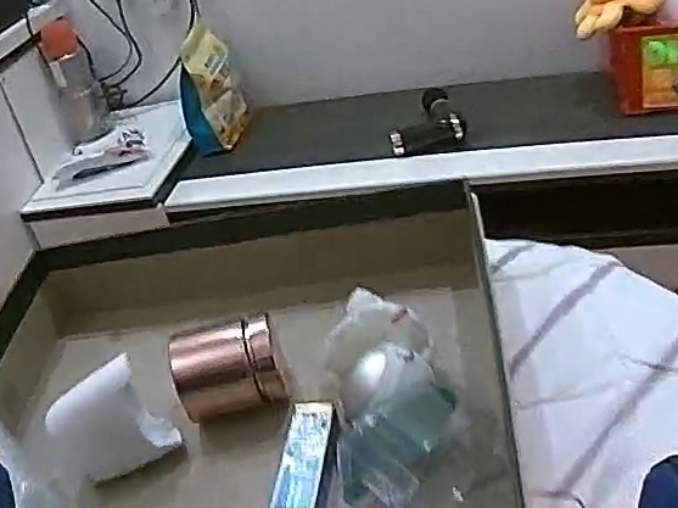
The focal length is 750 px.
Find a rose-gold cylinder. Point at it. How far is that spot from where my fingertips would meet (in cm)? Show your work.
Where the fingertips would meet: pixel (327, 456), depth ≈ 12.9 cm
Rose-gold cylinder: pixel (224, 367), depth ≈ 35.7 cm
Forward = object depth - fingertip depth = 35.7 - 12.9 = 22.8 cm
Right of the fingertips ≈ -4.7 cm
Down from the fingertips ≈ 2.0 cm
Total distance = sqrt(forward^2 + right^2 + down^2) = sqrt(22.8^2 + (-4.7)^2 + 2.0^2) = 23.4 cm
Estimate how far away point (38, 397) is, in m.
0.424
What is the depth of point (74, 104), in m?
1.480
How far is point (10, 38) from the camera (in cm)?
133.4
